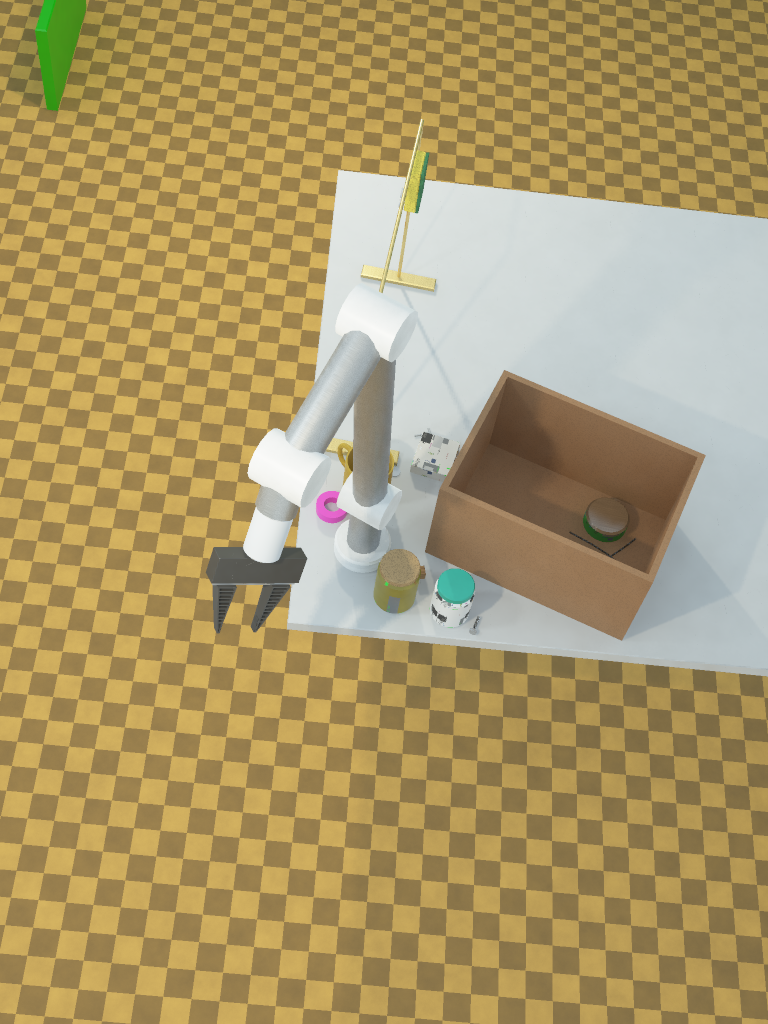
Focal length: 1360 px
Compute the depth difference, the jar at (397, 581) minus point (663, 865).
-2.4 feet
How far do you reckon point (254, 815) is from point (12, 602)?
2.6 feet
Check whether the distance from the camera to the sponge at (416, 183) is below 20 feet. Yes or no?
yes
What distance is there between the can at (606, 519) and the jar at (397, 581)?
1.5 feet
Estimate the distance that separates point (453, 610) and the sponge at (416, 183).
2.6 feet
